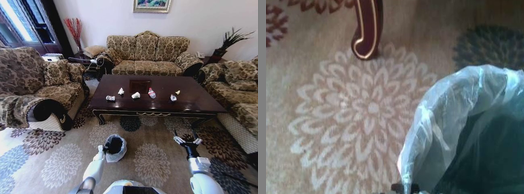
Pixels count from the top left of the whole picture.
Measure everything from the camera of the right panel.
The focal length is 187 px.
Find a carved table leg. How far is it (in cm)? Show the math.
Location: (367, 26)
Edges: (357, 23), (383, 23)
Span in pixels = 383 − 357 = 26 px
Real span ≈ 7.3 cm
Distance from the camera = focal length × real span / span in pixels = 187 × 7.3 / 26 = 52.5 cm
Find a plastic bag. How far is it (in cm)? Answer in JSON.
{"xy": [450, 118], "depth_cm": 21.4}
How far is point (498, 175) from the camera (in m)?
0.258
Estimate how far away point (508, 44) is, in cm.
68.4
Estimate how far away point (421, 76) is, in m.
0.598
